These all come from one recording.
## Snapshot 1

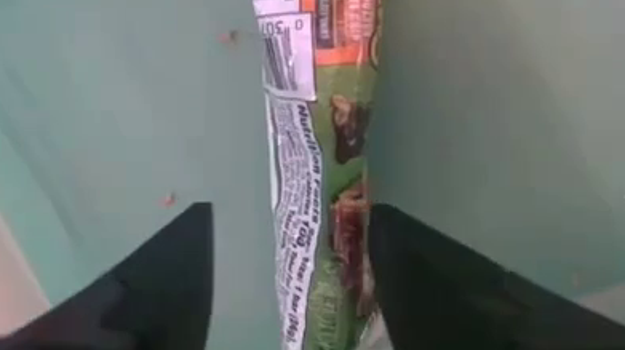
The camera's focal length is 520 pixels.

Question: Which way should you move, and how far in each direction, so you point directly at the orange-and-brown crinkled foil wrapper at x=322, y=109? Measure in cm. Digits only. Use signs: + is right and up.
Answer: (0.5, 2.1)

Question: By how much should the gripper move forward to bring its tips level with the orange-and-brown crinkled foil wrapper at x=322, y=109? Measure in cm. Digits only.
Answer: 1.6

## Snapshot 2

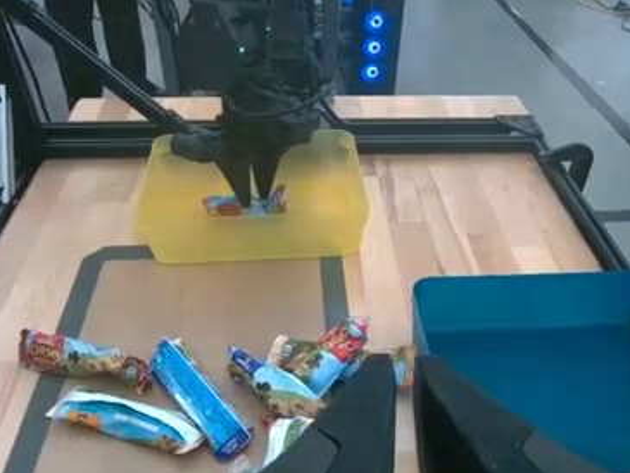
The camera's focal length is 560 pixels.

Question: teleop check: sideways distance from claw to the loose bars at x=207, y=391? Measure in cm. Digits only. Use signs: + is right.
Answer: -12.8

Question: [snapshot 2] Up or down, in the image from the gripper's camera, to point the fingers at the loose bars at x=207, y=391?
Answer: down

